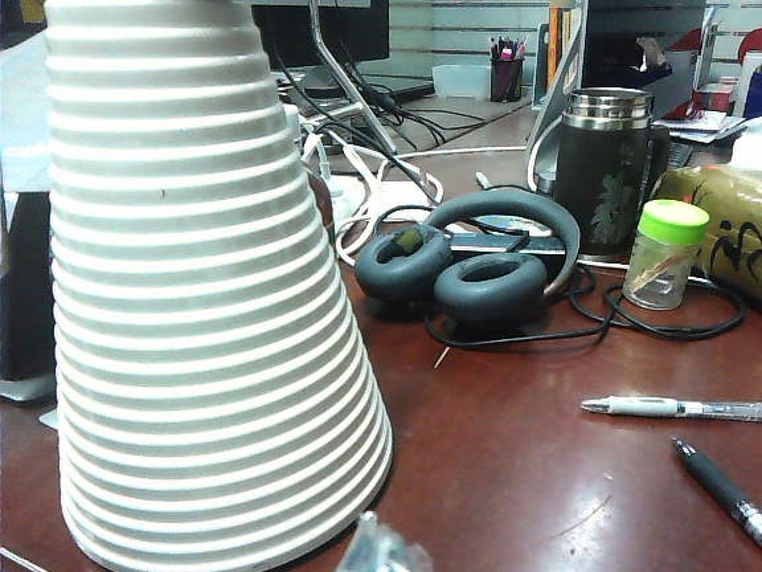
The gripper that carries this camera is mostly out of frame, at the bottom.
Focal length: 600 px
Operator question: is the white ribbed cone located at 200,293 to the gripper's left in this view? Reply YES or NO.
YES.
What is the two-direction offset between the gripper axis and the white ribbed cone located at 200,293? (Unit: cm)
left: 8.3; down: 2.6
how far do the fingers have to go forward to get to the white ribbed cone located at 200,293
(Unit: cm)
14.5
